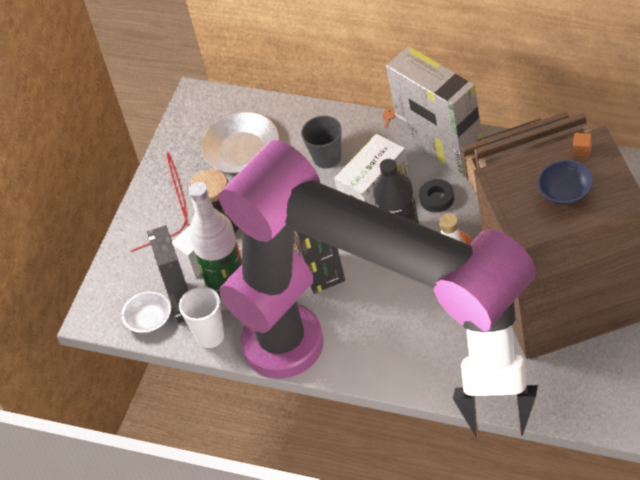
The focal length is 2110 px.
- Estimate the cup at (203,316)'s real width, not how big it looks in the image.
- 0.07 m
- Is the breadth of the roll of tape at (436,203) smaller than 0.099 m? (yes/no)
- yes
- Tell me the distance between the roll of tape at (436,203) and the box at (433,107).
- 0.18 m
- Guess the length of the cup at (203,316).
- 0.11 m
